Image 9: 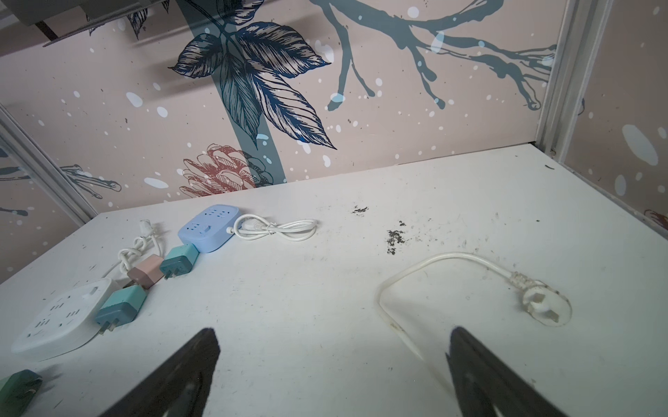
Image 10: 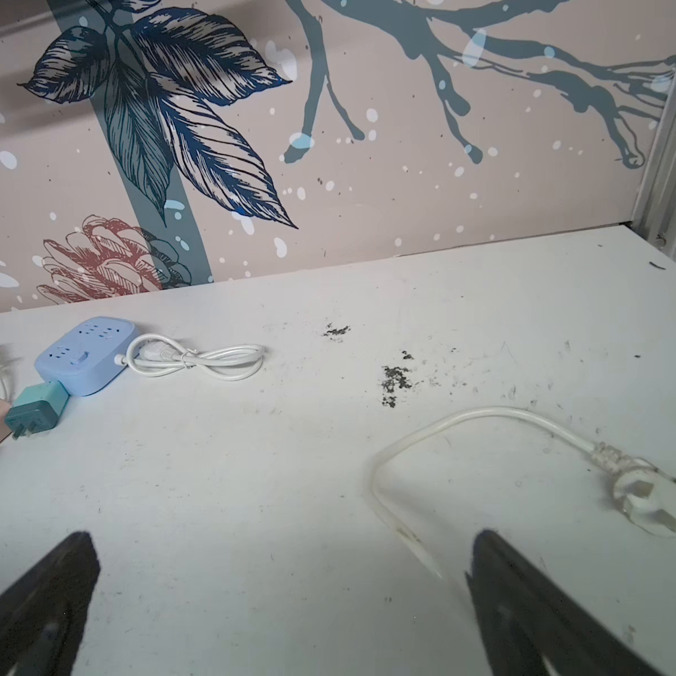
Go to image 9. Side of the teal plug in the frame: left.
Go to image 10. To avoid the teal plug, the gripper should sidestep right.
